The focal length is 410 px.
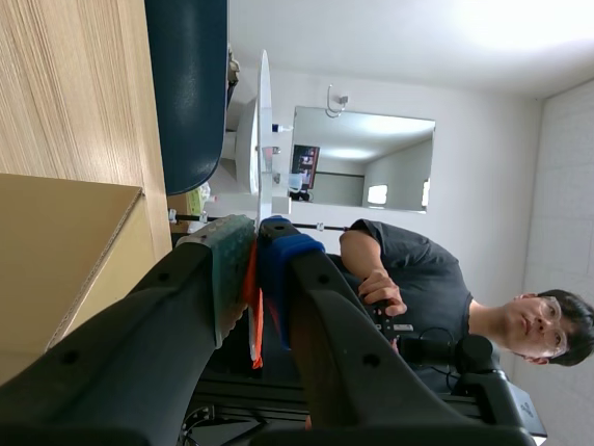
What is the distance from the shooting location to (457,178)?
100.84 inches

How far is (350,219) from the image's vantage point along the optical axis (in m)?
2.588

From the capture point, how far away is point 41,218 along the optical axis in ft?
0.580

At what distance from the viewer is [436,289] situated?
108.8cm

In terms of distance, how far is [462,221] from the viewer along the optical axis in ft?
8.432

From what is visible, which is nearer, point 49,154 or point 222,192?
point 49,154

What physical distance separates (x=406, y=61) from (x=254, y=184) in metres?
1.077

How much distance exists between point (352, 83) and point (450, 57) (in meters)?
0.618

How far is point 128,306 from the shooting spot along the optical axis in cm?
7.7

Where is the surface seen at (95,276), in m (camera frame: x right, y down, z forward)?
(-0.080, 0.021, 0.159)

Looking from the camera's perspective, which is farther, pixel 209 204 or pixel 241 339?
pixel 209 204

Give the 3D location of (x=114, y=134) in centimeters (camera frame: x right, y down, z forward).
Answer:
(-17.8, -8.6, 39.5)

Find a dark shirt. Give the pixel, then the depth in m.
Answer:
(419, 286), 1.085 m

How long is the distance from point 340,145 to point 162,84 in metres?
2.326

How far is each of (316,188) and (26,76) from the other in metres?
2.548

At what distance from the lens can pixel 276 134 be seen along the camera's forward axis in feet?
8.255

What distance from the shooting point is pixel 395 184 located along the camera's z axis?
2743mm
